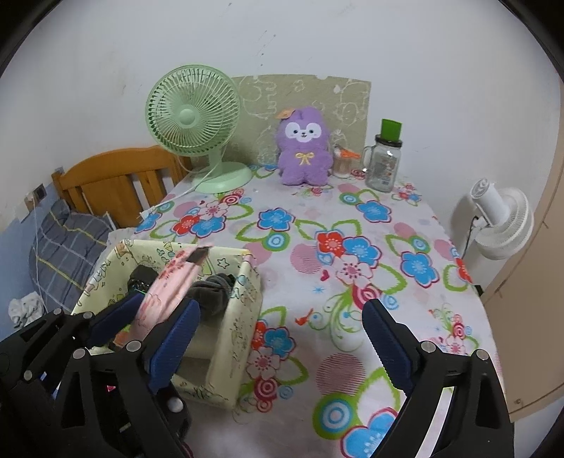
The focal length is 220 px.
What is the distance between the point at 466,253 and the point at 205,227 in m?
1.161

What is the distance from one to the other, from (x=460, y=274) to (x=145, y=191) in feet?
3.243

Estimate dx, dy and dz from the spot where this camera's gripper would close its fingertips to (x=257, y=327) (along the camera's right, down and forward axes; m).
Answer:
(-0.030, 0.073, 0.131)

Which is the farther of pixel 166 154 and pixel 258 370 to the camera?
pixel 166 154

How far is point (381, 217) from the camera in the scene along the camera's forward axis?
428 mm

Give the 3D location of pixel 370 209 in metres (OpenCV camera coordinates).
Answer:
(0.200, -0.070, 0.449)

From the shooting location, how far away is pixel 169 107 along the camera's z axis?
33.8 cm

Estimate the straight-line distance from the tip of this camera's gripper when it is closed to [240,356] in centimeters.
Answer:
10.0

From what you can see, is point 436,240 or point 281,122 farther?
point 281,122

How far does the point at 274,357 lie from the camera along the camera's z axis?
0.752 ft

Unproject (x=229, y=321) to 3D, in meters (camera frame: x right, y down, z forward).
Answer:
(-0.041, 0.065, 0.166)

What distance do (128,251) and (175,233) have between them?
161mm

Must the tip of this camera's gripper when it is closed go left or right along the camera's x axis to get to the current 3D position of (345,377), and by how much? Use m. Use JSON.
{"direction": "right", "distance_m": 0.073}

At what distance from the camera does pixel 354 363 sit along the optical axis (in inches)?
8.48

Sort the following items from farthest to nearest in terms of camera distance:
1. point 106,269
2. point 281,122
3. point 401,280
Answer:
point 281,122, point 401,280, point 106,269

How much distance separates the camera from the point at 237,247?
370 millimetres

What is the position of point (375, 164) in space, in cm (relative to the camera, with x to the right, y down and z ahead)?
(23.7, -19.2, 48.1)

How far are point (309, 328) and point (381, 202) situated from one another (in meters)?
0.362

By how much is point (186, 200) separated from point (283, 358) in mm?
433

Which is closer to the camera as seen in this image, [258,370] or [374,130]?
[258,370]

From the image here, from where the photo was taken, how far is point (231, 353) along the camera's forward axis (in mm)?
158

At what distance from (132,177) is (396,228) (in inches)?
35.73

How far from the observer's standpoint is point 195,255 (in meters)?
0.135

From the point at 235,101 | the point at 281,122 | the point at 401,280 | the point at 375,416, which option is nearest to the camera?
the point at 375,416

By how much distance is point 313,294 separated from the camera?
0.295 metres

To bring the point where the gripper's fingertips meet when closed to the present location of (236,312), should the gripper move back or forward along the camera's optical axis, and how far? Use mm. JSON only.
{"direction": "forward", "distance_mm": 47}

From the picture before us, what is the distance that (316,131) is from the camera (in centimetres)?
49.2
